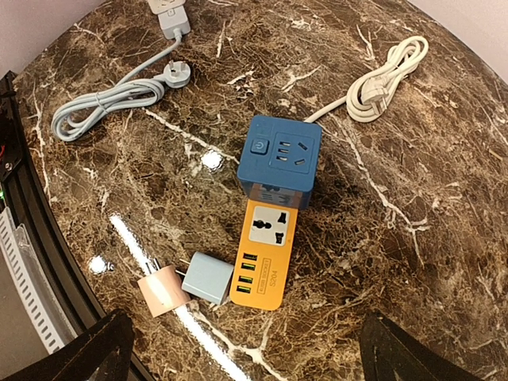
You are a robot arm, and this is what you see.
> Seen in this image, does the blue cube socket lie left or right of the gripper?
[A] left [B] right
[B] right
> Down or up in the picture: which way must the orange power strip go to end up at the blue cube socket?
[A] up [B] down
[A] up
